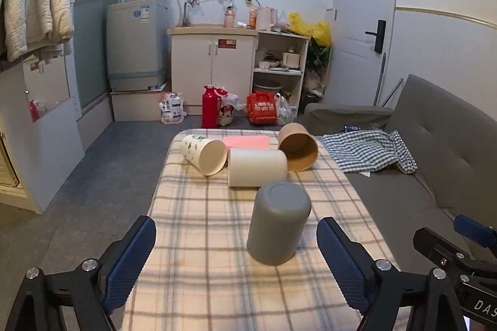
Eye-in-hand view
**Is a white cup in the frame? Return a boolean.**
True

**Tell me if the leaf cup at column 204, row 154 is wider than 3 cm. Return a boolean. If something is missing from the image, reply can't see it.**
True

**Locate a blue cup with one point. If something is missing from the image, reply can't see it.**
can't see it

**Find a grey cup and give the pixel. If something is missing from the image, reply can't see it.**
column 278, row 222

